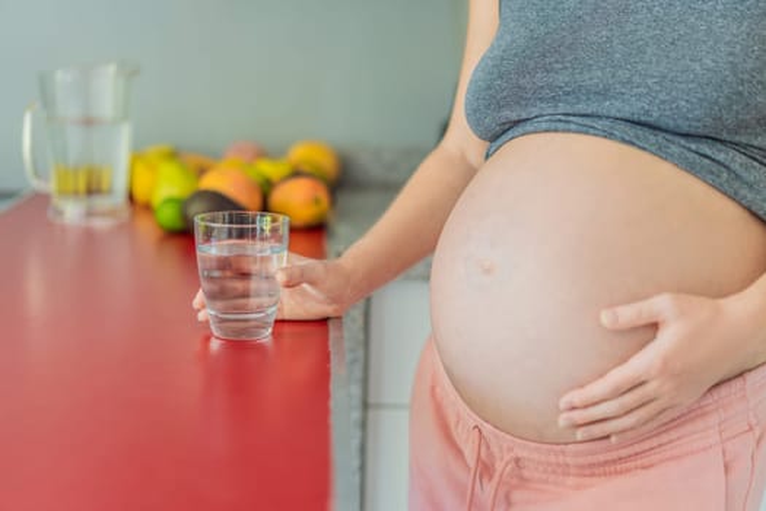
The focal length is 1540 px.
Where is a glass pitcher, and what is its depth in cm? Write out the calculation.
Position in the image: (83, 142)
Opposite edges: (82, 224), (86, 66)
Span in pixels = sqrt((86 - 82)**2 + (224 - 66)**2) = 158 px
Real span ~ 21.9 cm
Distance from the camera = focal length * real span / span in pixels = 1540 * 21.9 / 158 = 213.5 cm
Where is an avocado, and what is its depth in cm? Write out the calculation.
Position in the image: (207, 205)
Opposite edges: (184, 208), (244, 208)
Span in pixels = 244 - 184 = 60 px
Real span ~ 7.5 cm
Distance from the camera = focal length * real span / span in pixels = 1540 * 7.5 / 60 = 192.5 cm
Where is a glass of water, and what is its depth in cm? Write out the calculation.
Position in the image: (241, 270)
Opposite edges: (241, 212), (241, 339)
Span in pixels = 339 - 212 = 127 px
Real span ~ 12.3 cm
Distance from the camera = focal length * real span / span in pixels = 1540 * 12.3 / 127 = 149.1 cm
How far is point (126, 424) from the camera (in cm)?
133.3
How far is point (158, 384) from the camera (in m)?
1.412
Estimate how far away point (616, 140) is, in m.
1.455
